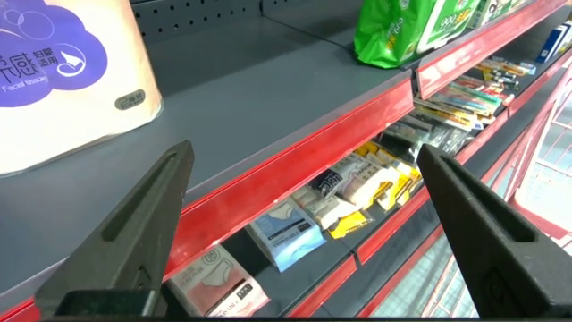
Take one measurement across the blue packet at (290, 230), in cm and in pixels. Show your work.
True size ≈ 12.5 cm
Endpoints: (262, 250), (309, 217)
Apparent size = √((309 - 262)² + (250 - 217)²) = 57 px
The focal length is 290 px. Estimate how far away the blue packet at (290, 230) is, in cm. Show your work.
Depth = focal length · true size / apparent size = 290 · 12.5 / 57 = 63.6 cm
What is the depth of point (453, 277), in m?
1.02
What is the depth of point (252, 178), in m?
0.24
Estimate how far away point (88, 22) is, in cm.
20.7
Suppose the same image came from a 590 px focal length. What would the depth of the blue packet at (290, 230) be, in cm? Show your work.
Depth = focal length · true size / apparent size = 590 · 12.5 / 57 = 129.4 cm
